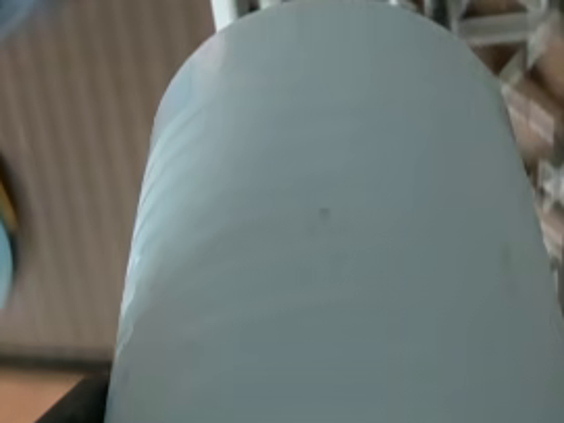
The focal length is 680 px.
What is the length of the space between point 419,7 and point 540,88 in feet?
0.21

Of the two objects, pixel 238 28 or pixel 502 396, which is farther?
pixel 238 28

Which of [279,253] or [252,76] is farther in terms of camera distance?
[252,76]

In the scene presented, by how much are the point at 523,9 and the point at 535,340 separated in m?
0.24

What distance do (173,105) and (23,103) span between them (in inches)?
13.40

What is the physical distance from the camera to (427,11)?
294mm

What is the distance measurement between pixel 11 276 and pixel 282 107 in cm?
40.7

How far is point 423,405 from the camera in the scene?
67 millimetres

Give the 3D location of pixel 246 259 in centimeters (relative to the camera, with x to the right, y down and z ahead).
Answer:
(-0.4, 0.6, 8.0)

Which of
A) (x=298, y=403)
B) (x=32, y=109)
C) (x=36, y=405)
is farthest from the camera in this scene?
(x=36, y=405)

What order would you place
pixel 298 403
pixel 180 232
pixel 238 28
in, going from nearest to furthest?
pixel 298 403, pixel 180 232, pixel 238 28

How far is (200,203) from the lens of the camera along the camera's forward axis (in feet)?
0.30

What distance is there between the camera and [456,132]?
9.3 cm

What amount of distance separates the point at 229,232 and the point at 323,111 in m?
0.02

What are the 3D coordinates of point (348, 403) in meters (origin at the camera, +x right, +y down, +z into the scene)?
(0.007, 0.019, 0.067)

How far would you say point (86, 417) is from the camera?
9.2 centimetres

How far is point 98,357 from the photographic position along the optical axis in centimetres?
45.0

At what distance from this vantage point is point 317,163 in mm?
87

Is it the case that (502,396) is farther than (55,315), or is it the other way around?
(55,315)

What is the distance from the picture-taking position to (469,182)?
0.289 feet

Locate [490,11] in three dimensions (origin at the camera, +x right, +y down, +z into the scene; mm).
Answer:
(92, -88, 285)

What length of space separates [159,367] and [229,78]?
0.150ft

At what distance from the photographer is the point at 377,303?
0.242 ft
